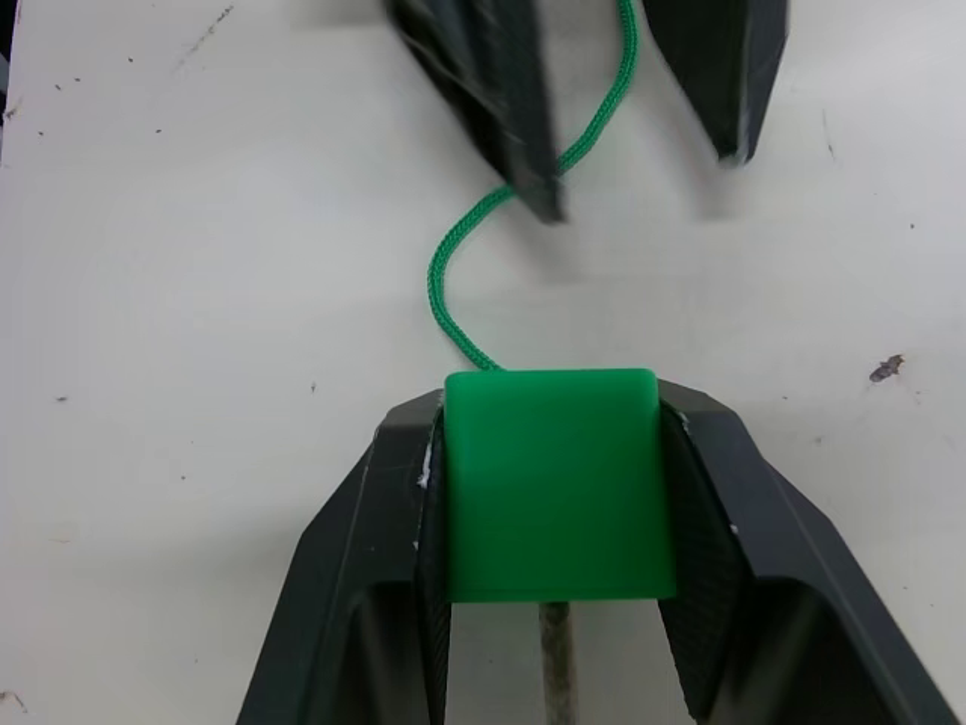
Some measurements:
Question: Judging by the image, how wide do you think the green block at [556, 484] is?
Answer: 2.8 centimetres

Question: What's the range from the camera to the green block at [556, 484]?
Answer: 7.7 centimetres

